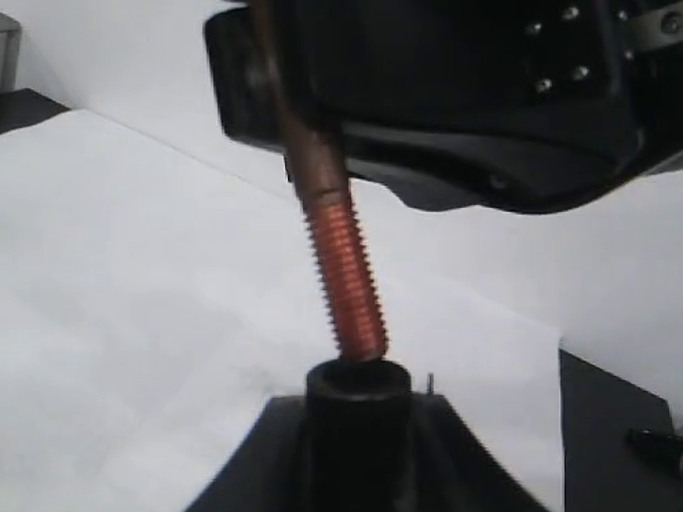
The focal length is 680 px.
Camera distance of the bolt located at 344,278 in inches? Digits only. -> 4.2
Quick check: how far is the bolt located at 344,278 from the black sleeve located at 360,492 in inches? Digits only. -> 1.3
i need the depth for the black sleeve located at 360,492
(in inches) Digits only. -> 4.1
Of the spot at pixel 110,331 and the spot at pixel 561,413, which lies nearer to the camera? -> spot at pixel 110,331
